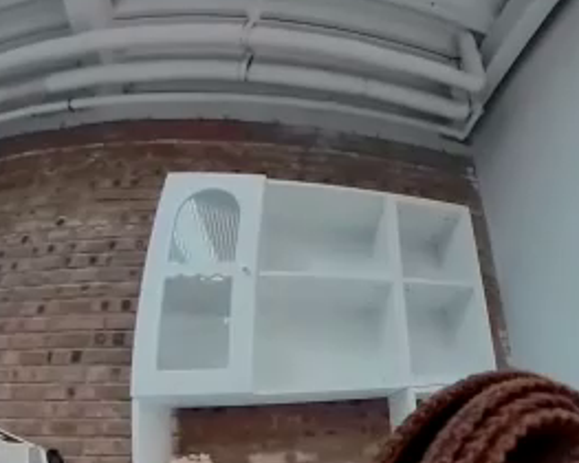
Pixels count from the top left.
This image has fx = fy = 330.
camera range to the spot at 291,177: 1.62 metres
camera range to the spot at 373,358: 1.08 metres
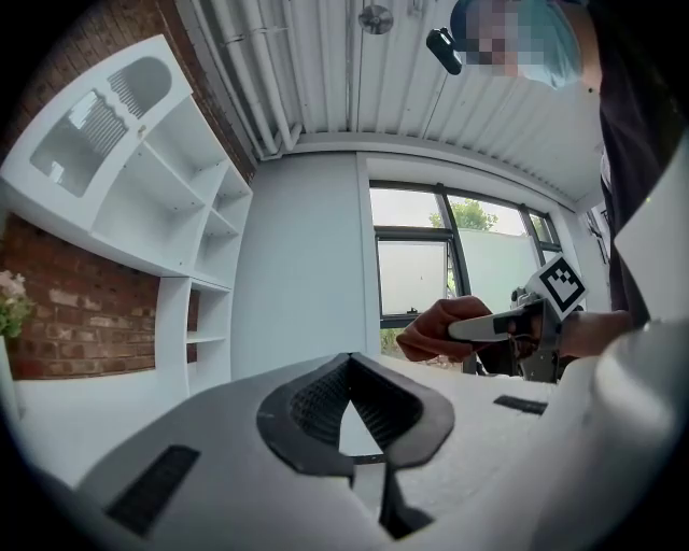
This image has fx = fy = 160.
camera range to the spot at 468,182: 1.58 metres
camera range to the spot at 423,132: 1.35 metres
